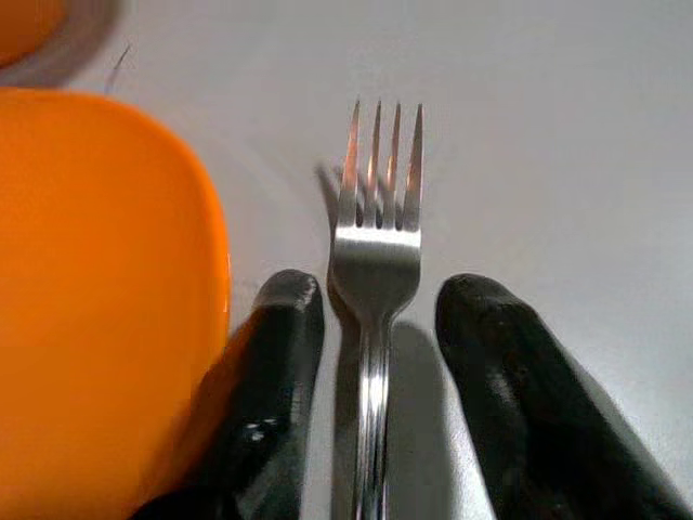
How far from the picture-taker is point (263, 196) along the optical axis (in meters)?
0.140

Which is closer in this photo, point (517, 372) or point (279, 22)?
point (517, 372)

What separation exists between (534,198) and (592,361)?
0.052m

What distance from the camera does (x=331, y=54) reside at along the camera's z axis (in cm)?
17.1

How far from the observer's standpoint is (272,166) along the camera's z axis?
0.479 feet

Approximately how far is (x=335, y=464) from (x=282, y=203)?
0.252ft

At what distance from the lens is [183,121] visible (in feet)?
0.514

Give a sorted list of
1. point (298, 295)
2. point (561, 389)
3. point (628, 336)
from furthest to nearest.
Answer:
1. point (628, 336)
2. point (298, 295)
3. point (561, 389)

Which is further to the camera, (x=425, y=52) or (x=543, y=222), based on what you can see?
(x=425, y=52)

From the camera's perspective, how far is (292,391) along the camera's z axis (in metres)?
0.065

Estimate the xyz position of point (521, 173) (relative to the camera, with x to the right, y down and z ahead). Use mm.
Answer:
(57, -27, 144)

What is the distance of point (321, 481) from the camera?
100 mm

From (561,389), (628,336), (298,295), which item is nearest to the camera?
(561,389)

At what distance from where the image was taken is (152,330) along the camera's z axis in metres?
0.109

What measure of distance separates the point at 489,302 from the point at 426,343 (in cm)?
4.0

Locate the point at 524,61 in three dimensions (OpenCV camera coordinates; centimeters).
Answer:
(6.9, -7.5, 16.9)

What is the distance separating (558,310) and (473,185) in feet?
0.151

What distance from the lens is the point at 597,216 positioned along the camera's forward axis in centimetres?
13.5

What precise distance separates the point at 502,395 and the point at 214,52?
165 millimetres

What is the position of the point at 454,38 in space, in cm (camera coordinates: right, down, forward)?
(4.3, -8.6, 17.4)

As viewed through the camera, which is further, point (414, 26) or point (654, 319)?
point (414, 26)

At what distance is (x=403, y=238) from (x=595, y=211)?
6.6cm

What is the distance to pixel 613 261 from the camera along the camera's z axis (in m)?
0.128
